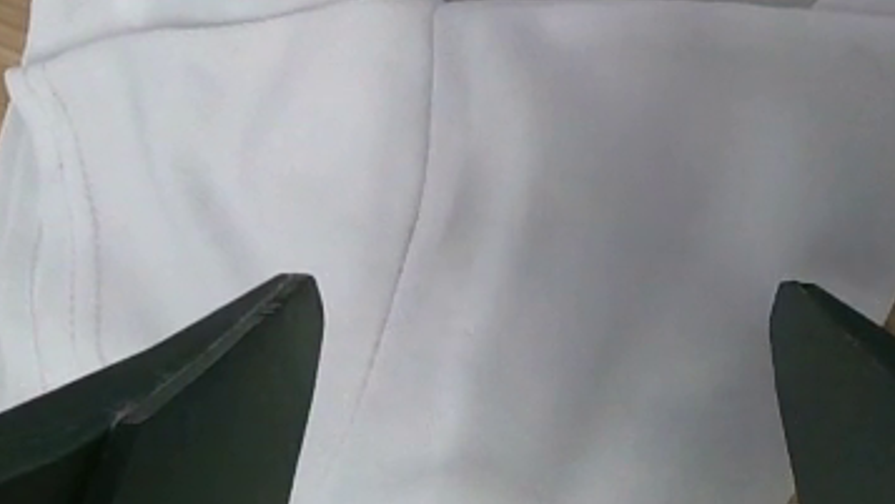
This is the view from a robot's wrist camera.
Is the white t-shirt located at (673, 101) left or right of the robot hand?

The side of the gripper that the white t-shirt is on is the right.

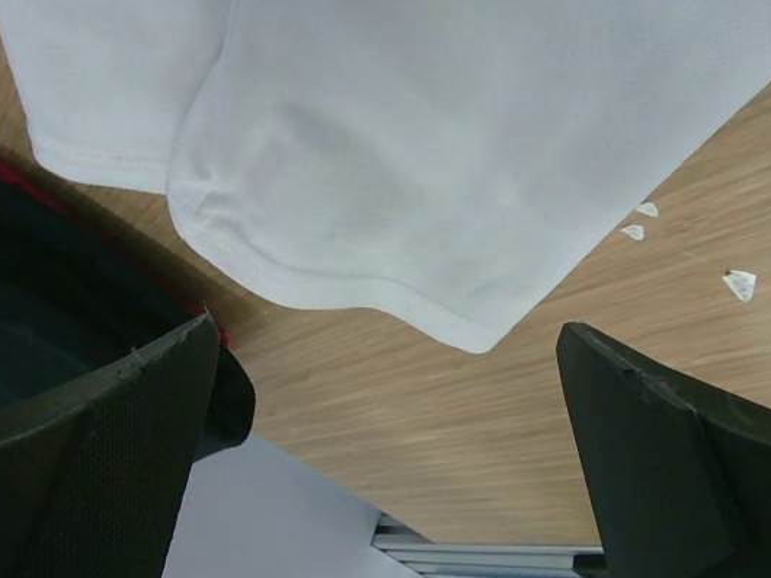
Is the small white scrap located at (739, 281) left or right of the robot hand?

The side of the gripper that the small white scrap located at (739, 281) is on is the right.

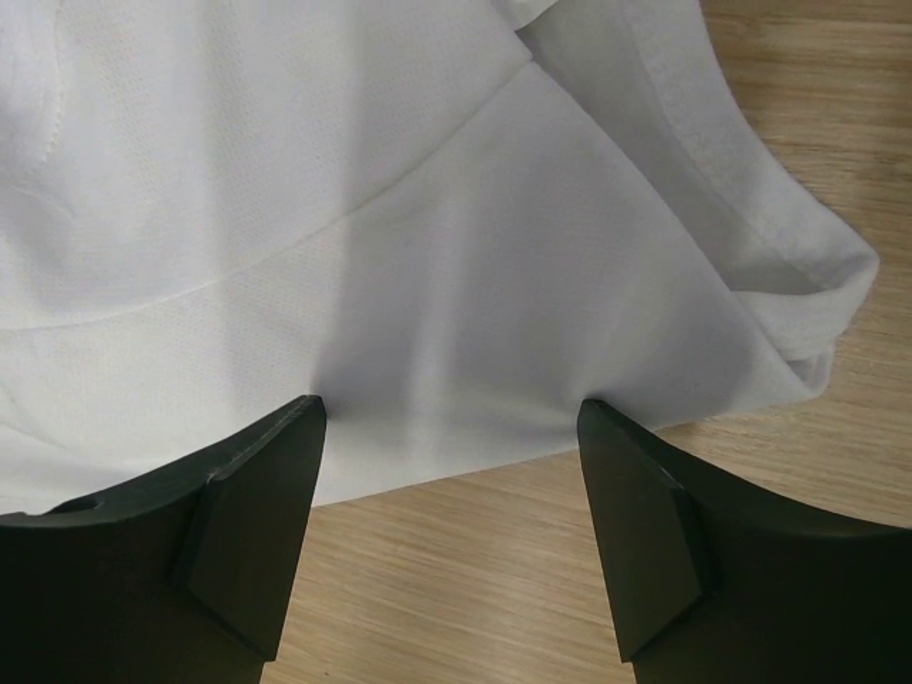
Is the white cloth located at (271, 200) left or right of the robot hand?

The side of the gripper that the white cloth located at (271, 200) is on is the left.

